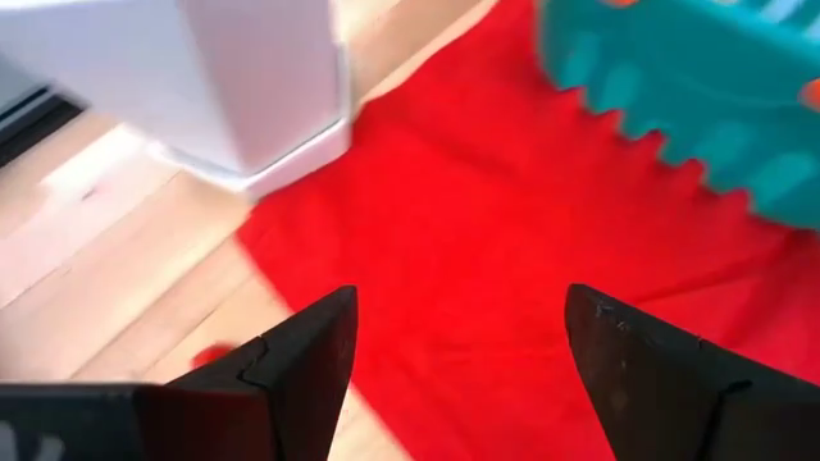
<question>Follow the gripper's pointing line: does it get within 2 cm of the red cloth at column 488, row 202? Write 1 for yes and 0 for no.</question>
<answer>0</answer>
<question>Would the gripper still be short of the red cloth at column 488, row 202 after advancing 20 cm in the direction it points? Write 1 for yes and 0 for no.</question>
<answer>0</answer>
